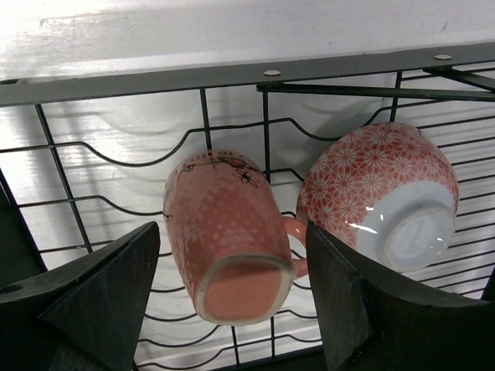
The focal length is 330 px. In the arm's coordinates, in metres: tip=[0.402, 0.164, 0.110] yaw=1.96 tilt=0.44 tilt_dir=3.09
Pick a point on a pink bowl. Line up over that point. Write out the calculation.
Pink bowl: at (378, 193)
Going straight down, the gripper lands at: (230, 231)
Error right in the image ≈ 0.091 m
Error up in the image ≈ -0.004 m
Image right, in the arm's axes = (cos(yaw), sin(yaw)) = (cos(1.96), sin(1.96)) = (-0.379, 0.925)
Image up, in the arm's axes = (-sin(yaw), cos(yaw)) = (-0.925, -0.379)
Move = error right * image right + error up * image up = 0.091 * (-0.379, 0.925) + (-0.004) * (-0.925, -0.379) = (-0.031, 0.086) m
Target = tip + move = (0.402, 0.164) + (-0.031, 0.086) = (0.371, 0.250) m
Length of the move = sqrt((-0.031)^2 + 0.086^2) = 0.091 m
Lined up before moving (within 0.02 m)? 0.091 >= 0.02, so no
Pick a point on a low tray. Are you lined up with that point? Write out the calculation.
Low tray: at (94, 158)
Going straight down, the gripper lands at: (230, 231)
Error right in the image ≈ -0.073 m
Error up in the image ≈ 0.009 m
Image right, in the arm's axes = (cos(yaw), sin(yaw)) = (cos(1.96), sin(1.96)) = (-0.379, 0.925)
Image up, in the arm's axes = (-sin(yaw), cos(yaw)) = (-0.925, -0.379)
Move = error right * image right + error up * image up = -0.073 * (-0.379, 0.925) + 0.009 * (-0.925, -0.379) = (0.019, -0.071) m
Target = tip + move = (0.402, 0.164) + (0.019, -0.071) = (0.421, 0.093) m
Length of the move = sqrt(0.019^2 + (-0.071)^2) = 0.073 m
Lined up (within 0.02 m)? 0.073 >= 0.02, so no
